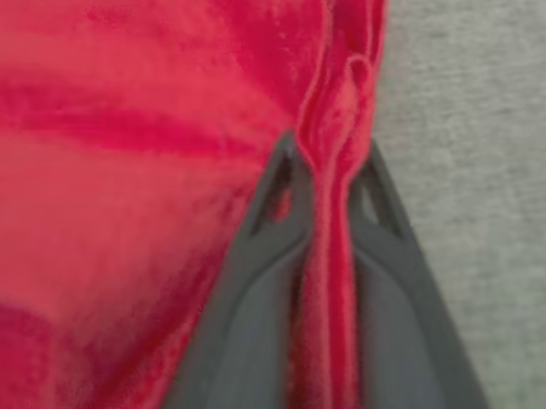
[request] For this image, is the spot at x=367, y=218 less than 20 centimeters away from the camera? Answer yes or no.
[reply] Yes
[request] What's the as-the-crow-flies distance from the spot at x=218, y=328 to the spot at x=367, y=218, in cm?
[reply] 2.6 centimeters
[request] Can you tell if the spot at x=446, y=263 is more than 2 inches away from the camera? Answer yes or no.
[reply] Yes
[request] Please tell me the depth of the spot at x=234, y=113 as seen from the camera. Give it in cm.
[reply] 10.6 centimeters
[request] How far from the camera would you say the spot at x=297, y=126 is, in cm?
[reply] 9.8 centimeters
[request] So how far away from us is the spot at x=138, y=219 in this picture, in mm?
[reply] 100 millimeters
